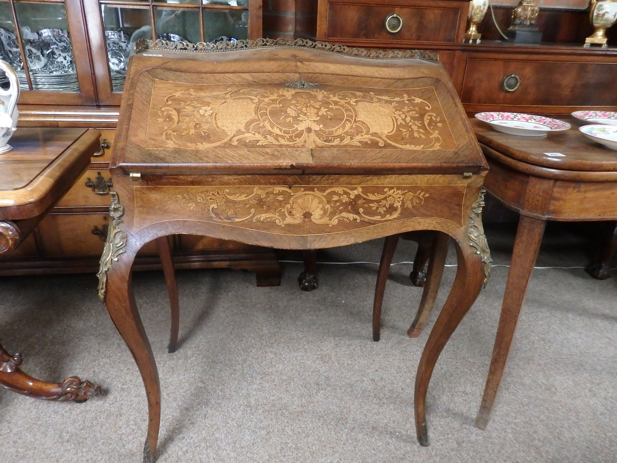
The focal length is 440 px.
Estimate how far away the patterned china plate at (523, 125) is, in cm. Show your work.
Endpoints: (475, 117), (570, 127)
Physical span ≈ 28.0 cm
Span in the image = √((570 - 475)² + (127 - 117)²) = 96 px
Depth = focal length × physical span / span in the image = 440 × 28.0 / 96 = 128.3 cm
